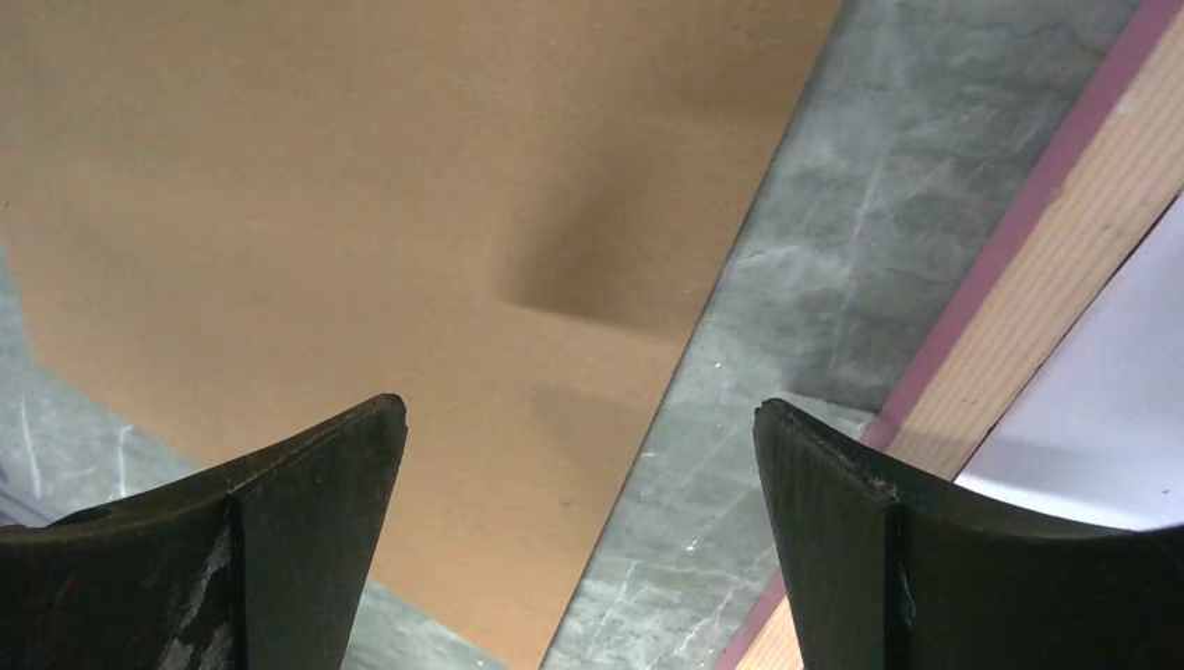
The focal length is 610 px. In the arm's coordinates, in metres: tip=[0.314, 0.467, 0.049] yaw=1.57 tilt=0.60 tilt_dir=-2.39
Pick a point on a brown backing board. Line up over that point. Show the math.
Brown backing board: at (355, 198)
Spot straight below the gripper: (628, 356)
Error right in the image ≈ -0.091 m
Error up in the image ≈ 0.037 m
Image right, in the arm's axes = (cos(yaw), sin(yaw)) = (cos(1.57), sin(1.57)) = (0.001, 1.000)
Image up, in the arm's axes = (-sin(yaw), cos(yaw)) = (-1.000, 0.001)
Move = error right × image right + error up × image up = -0.091 × (0.001, 1.000) + 0.037 × (-1.000, 0.001) = (-0.037, -0.091) m
Target = tip + move = (0.314, 0.467) + (-0.037, -0.091) = (0.277, 0.376) m
Length of the move = √((-0.037)² + (-0.091)²) = 0.098 m
Already lined up (within 0.02 m)? 0.098 ≥ 0.02, so no
